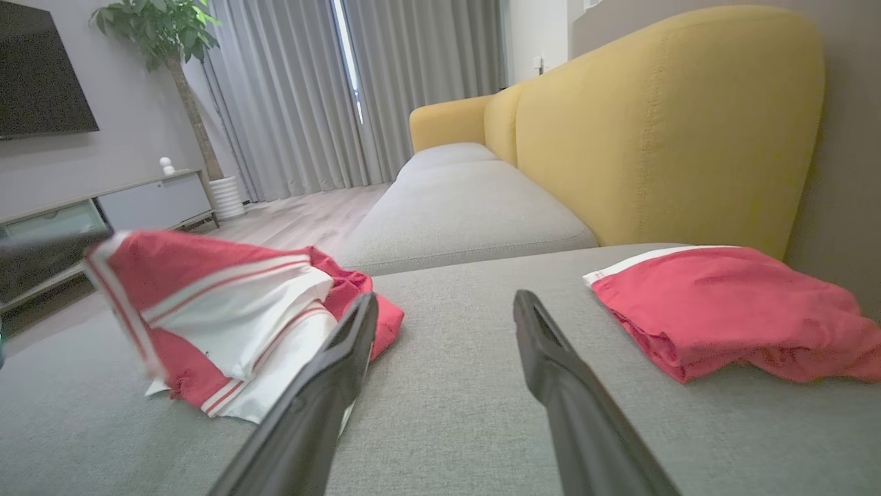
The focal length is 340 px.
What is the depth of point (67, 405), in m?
0.30
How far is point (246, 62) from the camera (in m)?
3.24
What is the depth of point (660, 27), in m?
0.51
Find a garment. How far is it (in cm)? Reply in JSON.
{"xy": [230, 307], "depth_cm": 29.3}
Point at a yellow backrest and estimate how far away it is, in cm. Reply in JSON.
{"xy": [668, 125], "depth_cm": 50.5}
